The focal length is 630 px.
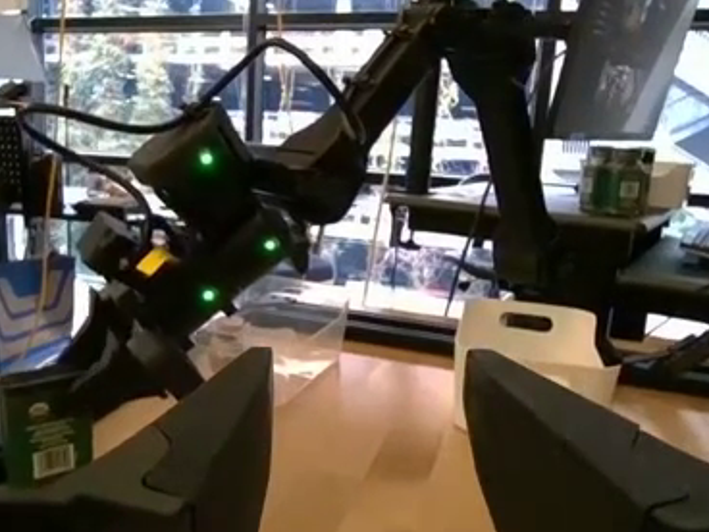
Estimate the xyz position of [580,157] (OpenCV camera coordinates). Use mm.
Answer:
(436, -212, 1261)

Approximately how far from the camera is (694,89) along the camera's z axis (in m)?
3.081

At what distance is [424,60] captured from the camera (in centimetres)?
55.0

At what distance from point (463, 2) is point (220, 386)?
1.834ft

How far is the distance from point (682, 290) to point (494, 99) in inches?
21.38

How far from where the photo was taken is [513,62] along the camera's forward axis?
601mm

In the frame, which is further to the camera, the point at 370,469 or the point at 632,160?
the point at 632,160

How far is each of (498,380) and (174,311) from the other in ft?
1.244

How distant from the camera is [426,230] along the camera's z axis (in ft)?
4.114

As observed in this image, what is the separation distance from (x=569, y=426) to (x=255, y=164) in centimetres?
42.2

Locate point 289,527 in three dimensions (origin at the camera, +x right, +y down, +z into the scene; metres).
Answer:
(-0.045, 0.177, 0.418)

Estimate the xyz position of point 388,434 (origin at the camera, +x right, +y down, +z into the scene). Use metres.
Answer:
(0.029, 0.151, 0.564)

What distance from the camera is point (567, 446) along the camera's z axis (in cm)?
7.3

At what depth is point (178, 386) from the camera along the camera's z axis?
1.269 ft

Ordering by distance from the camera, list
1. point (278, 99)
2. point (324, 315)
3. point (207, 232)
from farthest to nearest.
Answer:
point (278, 99) > point (324, 315) > point (207, 232)

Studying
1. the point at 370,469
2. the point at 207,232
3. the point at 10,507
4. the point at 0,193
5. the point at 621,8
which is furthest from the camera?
the point at 0,193

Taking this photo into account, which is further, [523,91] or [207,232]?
[523,91]

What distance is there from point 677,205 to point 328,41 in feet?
7.934

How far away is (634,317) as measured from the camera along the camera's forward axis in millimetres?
1031

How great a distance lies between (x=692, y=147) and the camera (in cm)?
312.6

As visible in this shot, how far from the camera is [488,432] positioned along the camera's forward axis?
95 mm

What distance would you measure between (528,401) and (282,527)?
376mm

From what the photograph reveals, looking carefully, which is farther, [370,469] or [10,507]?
[370,469]
